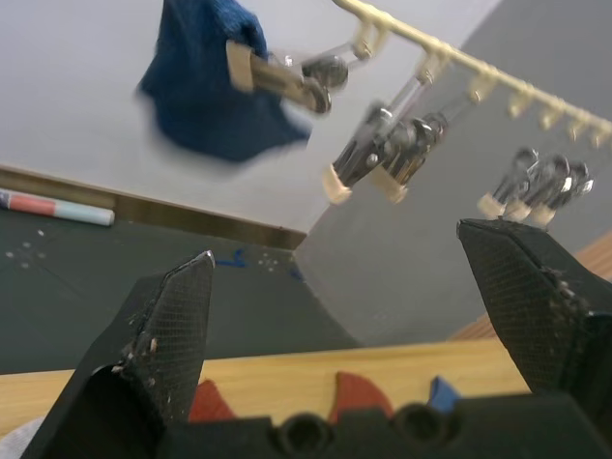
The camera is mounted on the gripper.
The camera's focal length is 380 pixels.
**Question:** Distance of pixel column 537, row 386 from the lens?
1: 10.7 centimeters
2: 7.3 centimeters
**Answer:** 2

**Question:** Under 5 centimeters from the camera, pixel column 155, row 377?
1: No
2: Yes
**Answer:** 1

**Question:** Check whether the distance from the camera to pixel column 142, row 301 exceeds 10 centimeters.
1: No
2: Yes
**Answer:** 1

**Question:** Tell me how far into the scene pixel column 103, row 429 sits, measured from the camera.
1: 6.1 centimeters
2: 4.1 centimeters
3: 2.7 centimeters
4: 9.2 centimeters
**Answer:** 1

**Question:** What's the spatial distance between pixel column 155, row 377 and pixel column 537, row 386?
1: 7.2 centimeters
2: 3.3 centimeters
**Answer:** 1

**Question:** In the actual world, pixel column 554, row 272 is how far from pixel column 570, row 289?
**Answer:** 0.5 centimeters

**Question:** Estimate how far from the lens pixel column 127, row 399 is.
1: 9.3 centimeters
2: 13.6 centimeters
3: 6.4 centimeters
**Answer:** 3

